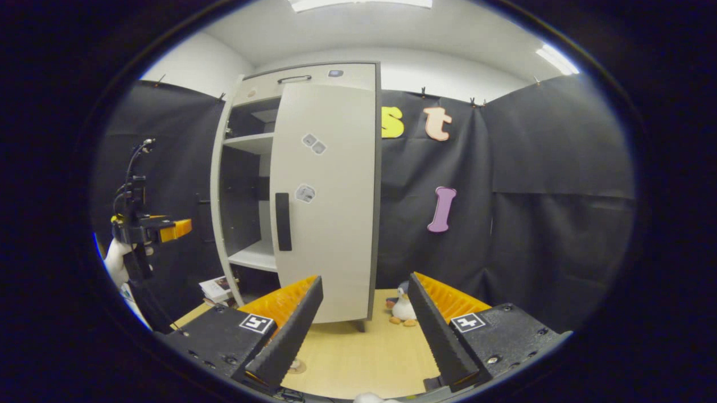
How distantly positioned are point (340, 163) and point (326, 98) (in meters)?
0.208

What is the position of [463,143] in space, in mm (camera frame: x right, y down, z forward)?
(668, -426, 970)

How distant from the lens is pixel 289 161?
39.5cm

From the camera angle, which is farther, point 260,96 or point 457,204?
point 457,204

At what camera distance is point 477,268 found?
98.6 cm

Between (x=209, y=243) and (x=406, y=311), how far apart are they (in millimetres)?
1084

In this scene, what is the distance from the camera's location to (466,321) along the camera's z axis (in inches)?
2.39

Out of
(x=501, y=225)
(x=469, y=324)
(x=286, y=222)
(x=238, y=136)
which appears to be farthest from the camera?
(x=501, y=225)

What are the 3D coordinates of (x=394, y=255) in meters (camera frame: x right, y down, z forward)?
(0.209, 0.360, 1.012)

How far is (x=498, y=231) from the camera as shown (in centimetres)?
90.8

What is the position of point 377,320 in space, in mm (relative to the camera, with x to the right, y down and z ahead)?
(82, 594, 635)

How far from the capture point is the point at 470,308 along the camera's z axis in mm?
75

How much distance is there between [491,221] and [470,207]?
21.5 centimetres

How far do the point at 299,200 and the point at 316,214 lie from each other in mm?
56

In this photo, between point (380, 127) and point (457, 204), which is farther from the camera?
point (457, 204)

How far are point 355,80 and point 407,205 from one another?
77.5 centimetres

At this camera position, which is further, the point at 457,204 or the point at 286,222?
the point at 457,204

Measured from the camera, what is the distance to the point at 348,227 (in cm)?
45.9

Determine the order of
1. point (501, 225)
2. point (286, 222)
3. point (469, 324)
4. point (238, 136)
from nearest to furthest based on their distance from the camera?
point (469, 324) < point (286, 222) < point (238, 136) < point (501, 225)

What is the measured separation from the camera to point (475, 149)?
0.974 meters

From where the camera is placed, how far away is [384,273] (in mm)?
1009

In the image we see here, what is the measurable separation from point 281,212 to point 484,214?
45.29 inches

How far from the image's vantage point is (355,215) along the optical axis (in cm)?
45.9
